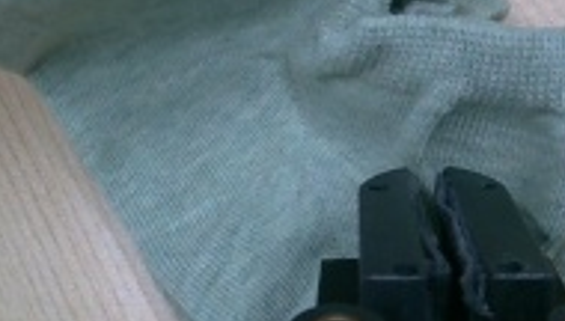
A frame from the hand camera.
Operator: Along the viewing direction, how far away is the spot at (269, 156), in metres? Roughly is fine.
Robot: I'd estimate 0.11 metres.
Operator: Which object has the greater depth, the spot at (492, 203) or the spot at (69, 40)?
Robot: The spot at (69, 40) sits farther back.
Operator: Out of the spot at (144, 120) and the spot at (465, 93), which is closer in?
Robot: The closer one is the spot at (465, 93).
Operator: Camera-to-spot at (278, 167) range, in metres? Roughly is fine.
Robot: The spot at (278, 167) sits about 0.11 metres away.
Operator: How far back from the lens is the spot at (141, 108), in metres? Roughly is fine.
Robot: Around 0.12 metres.
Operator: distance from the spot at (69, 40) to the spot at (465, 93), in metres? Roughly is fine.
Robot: Somewhere around 0.07 metres.
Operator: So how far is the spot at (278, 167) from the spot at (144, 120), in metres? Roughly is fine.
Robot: About 0.03 metres apart.
